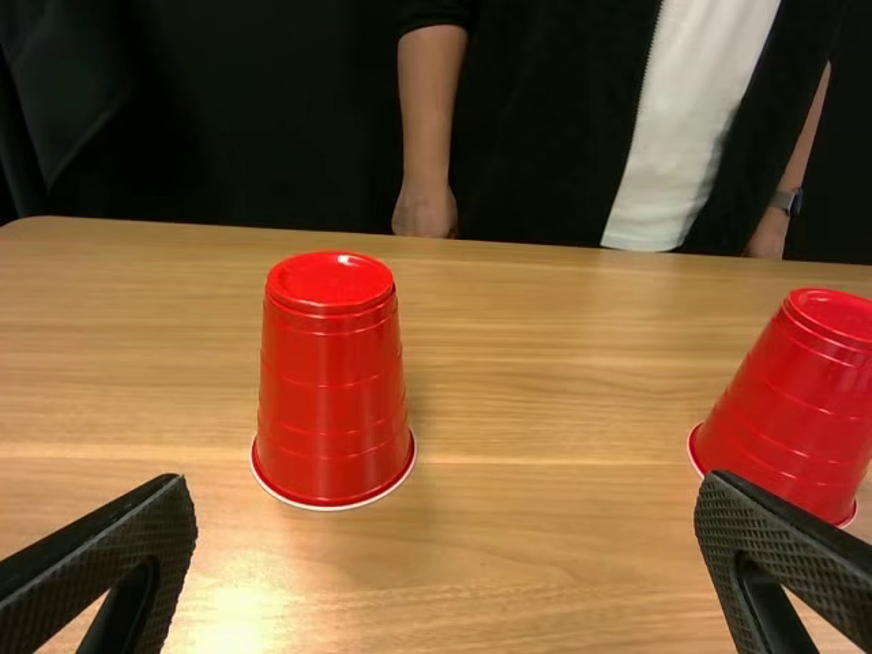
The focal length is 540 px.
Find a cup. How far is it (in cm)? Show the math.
Position in the image: (334, 443)
Opposite edges: (333, 252), (333, 510)
Apparent span = 510 - 252 = 258 px
True span ~ 13.5 cm
Distance = focal length * true span / apparent span = 540 * 13.5 / 258 = 28.3 cm
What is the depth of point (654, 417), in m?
0.370
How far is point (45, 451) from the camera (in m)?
0.295
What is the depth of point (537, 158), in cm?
62.0
